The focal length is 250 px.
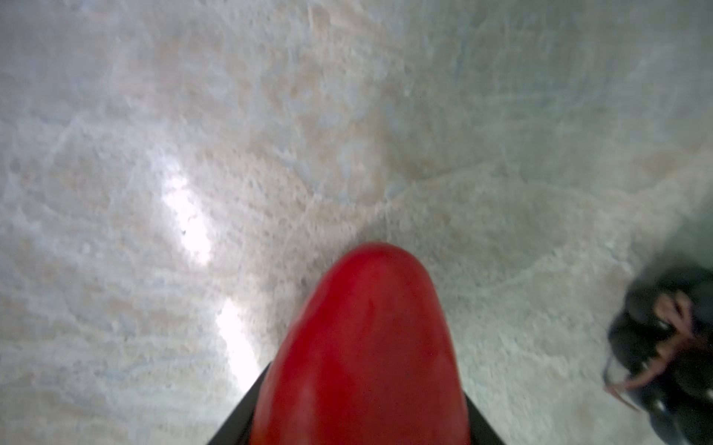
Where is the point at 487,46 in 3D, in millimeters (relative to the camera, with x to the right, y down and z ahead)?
(45, -56, 82)

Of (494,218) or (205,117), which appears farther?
(494,218)

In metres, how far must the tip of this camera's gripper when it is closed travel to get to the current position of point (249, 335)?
0.040

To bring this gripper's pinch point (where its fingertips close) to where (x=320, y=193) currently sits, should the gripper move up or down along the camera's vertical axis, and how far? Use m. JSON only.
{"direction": "up", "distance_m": 0.062}

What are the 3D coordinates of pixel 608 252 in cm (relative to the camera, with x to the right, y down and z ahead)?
(11.3, 0.9, 10.9)

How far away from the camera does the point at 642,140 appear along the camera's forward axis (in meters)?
0.098

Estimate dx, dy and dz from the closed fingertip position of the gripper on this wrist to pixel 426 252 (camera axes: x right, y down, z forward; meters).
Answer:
(0.030, -0.042, 0.004)

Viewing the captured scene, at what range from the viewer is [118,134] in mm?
74

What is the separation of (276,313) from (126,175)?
0.064 m

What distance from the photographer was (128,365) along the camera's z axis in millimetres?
91

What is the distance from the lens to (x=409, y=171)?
0.292 ft

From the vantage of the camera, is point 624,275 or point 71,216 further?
point 624,275

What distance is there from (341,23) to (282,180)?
4.8 centimetres

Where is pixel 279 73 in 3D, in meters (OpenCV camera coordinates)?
(-0.022, -0.044, 0.076)

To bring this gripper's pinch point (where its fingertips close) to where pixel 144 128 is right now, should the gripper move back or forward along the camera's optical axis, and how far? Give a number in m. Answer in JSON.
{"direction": "back", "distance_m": 0.019}

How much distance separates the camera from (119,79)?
0.234ft

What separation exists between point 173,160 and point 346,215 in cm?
5.7

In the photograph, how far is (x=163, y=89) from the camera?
73 mm

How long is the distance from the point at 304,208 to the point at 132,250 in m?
0.058

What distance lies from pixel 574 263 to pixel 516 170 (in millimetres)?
51

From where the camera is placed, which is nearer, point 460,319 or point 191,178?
point 191,178

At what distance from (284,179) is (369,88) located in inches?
1.54

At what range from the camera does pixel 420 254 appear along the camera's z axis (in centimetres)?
9.7

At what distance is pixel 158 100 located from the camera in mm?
74

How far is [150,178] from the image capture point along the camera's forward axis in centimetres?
7.8
